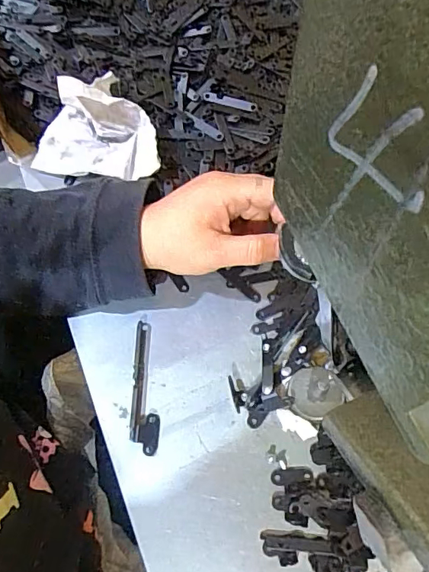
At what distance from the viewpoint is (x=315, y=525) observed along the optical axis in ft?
1.04

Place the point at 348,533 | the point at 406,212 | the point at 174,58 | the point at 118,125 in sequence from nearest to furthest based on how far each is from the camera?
the point at 406,212, the point at 348,533, the point at 118,125, the point at 174,58

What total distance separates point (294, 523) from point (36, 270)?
9.88 inches

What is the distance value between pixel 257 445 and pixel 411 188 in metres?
0.29

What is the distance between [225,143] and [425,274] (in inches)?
14.38

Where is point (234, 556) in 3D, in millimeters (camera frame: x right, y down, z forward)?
(13, 181, 318)

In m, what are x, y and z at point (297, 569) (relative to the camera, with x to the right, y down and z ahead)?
(0.055, 0.187, 0.311)

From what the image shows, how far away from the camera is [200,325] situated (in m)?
0.38

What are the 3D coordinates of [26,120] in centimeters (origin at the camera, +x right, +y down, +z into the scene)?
(-17.6, -15.4, 46.3)

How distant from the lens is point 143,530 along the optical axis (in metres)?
0.32

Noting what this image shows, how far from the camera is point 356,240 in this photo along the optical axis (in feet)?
0.38

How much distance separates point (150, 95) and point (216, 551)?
15.32 inches

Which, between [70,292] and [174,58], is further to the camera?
[174,58]

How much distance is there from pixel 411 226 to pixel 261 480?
11.27 inches

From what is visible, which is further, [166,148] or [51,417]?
[51,417]

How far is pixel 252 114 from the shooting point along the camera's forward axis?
1.453 feet

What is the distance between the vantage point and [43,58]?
0.48m

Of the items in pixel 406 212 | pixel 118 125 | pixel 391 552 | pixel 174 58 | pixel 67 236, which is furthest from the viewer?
pixel 174 58

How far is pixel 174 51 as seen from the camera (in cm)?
48.7

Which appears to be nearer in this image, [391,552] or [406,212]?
[406,212]

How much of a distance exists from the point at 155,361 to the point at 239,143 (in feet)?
0.68

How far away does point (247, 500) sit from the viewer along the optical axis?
33.1 cm

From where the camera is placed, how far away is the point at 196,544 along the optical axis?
321 millimetres
